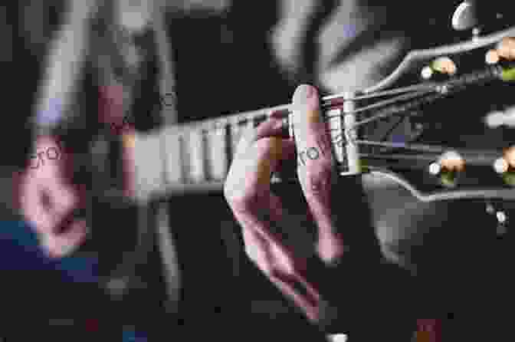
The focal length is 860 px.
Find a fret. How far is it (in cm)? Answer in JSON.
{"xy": [148, 165], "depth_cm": 64.9}
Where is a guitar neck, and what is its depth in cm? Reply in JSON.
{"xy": [205, 149], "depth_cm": 59.9}
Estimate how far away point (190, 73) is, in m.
0.612
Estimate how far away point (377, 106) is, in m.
0.509
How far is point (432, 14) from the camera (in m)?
0.503
